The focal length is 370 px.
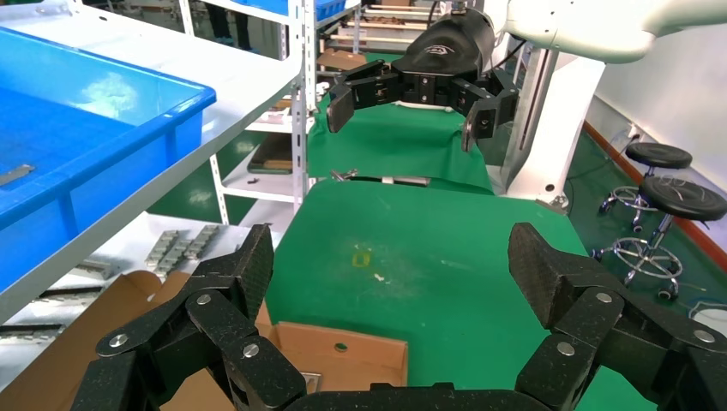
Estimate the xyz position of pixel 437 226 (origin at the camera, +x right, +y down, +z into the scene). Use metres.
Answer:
(0.151, 0.034, 0.770)

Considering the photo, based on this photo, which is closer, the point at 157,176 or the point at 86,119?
the point at 157,176

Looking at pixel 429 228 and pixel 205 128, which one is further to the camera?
pixel 429 228

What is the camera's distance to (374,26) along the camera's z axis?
2.38m

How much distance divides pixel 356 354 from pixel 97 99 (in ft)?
1.45

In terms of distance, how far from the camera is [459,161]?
1.21 m

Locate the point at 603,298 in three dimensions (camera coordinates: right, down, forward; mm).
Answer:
(67, 25, 104)

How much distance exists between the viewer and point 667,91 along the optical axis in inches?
97.03

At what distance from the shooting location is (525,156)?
6.040 feet

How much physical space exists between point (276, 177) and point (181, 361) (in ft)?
5.64

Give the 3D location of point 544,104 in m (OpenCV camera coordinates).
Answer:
(0.812, -0.475, 1.672)

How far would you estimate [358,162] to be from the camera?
129.1 cm

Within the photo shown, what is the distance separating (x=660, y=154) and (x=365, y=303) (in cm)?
226.3

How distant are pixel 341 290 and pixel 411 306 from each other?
0.12 m

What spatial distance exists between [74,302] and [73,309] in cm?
1.2

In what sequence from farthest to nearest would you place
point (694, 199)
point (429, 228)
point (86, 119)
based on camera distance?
point (694, 199) > point (429, 228) > point (86, 119)

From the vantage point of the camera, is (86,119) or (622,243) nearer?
(86,119)

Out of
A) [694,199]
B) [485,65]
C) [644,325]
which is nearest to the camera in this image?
[644,325]

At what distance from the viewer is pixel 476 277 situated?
25.70 inches

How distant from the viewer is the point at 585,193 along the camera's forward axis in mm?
2496

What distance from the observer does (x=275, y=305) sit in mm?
580

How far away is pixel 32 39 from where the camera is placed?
394 mm

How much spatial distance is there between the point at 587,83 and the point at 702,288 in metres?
1.21
